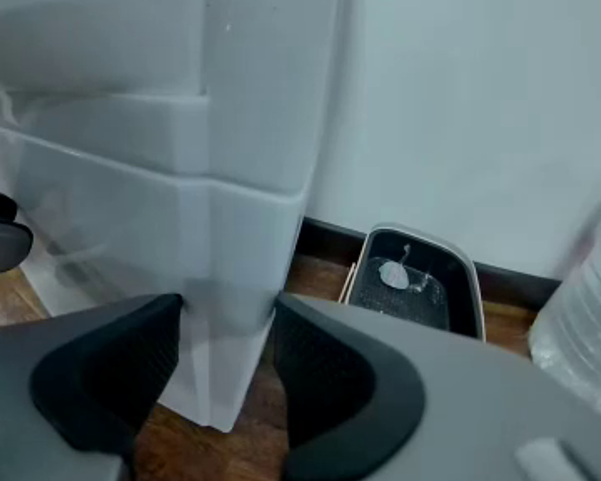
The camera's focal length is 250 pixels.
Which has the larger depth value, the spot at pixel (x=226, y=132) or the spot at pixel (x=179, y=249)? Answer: spot at pixel (x=179, y=249)
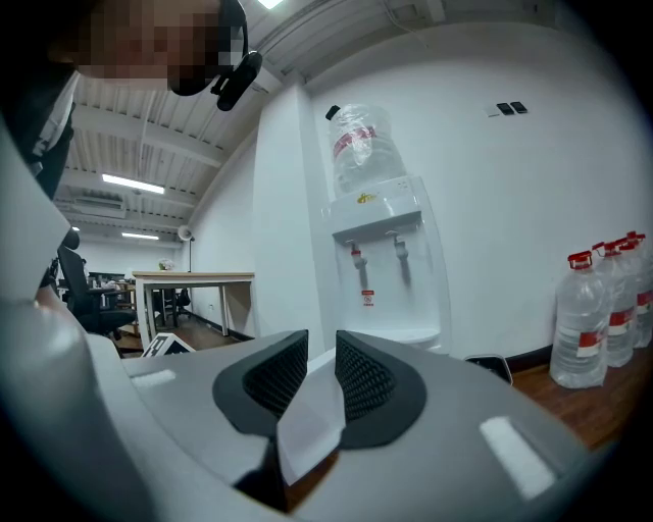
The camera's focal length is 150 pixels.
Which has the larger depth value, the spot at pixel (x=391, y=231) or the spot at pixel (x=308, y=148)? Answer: spot at pixel (x=308, y=148)
